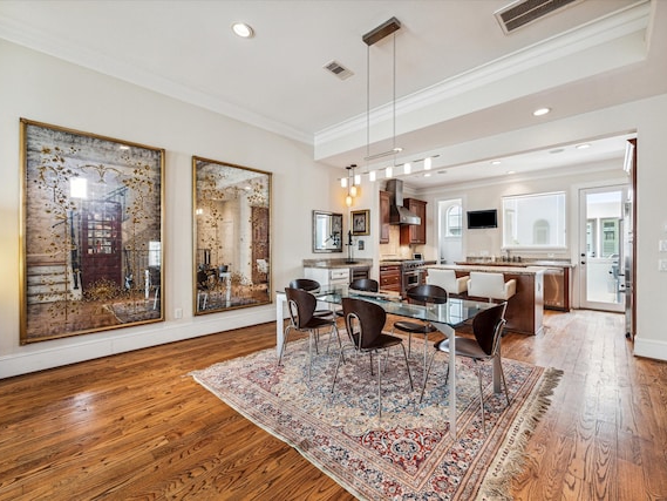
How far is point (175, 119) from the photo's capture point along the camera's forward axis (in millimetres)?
3731

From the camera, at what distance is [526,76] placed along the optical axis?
2.88 m

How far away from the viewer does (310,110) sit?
4222mm

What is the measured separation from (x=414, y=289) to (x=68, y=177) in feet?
12.1

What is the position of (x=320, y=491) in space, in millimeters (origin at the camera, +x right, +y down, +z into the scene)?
(-60, 1182, 1476)

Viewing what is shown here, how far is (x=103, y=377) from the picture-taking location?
110 inches

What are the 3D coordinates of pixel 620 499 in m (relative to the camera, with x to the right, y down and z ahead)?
(1.34, 1.16, 1.36)

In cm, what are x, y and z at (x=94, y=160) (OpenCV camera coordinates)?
(-246, -93, 316)

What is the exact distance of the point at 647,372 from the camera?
2699 mm

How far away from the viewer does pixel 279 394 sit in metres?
2.42

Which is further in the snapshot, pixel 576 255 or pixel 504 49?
pixel 576 255

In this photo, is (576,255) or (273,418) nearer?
(273,418)

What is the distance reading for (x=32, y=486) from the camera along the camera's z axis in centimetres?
155

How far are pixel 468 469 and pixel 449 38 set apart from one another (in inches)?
130

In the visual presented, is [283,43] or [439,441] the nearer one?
[439,441]

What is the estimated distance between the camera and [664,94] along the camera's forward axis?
113 inches

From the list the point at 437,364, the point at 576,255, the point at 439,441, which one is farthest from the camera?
the point at 576,255

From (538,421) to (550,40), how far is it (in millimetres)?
3187

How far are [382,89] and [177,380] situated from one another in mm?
3787

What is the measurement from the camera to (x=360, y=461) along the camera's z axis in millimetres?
1651

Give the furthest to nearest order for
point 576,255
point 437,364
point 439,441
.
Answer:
point 576,255, point 437,364, point 439,441

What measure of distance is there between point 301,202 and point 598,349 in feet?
14.7

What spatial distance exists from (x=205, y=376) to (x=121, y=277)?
1.51 meters
